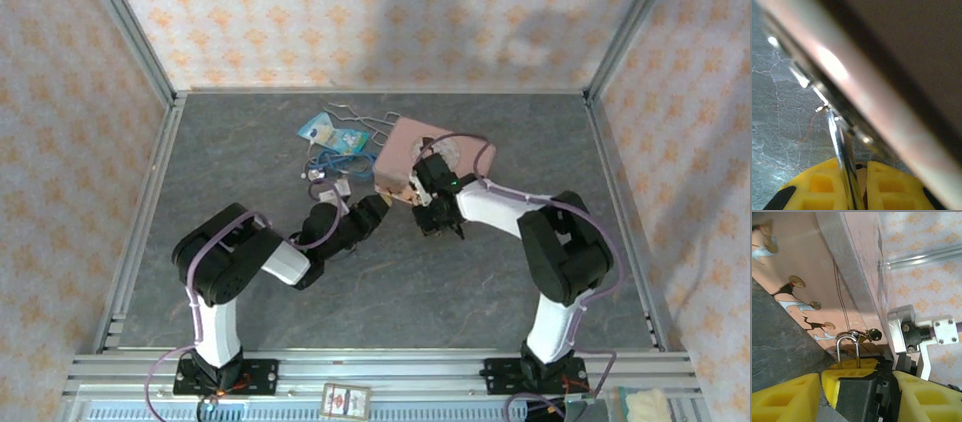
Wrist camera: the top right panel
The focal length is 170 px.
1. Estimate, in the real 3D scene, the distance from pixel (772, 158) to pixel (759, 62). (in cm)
Best guess: 5.5 cm.
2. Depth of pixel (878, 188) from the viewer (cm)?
6.6 cm from the camera.
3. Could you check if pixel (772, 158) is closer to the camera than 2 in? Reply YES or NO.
NO
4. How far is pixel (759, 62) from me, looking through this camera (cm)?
Close to 9.4 cm.
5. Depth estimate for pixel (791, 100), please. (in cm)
Looks like 9.6 cm.
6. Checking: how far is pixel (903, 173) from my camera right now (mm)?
About 75 mm from the camera.
